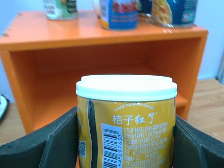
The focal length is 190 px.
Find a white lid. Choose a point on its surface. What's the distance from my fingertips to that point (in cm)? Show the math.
Where the fingertips would meet: at (127, 114), depth ~ 14.9 cm
White lid: at (126, 88), depth ~ 9.6 cm
Ahead = object depth - fingertip depth = 9.6 - 14.9 = -5.3 cm
Right of the fingertips ~ 0.0 cm
Down from the fingertips ~ -2.0 cm
Distance = sqrt(ahead**2 + right**2 + down**2) = sqrt((-5.3)**2 + 0.0**2 + (-2.0)**2) = 5.7 cm
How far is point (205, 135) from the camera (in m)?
0.095
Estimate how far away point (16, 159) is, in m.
0.055
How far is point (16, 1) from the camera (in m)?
0.583
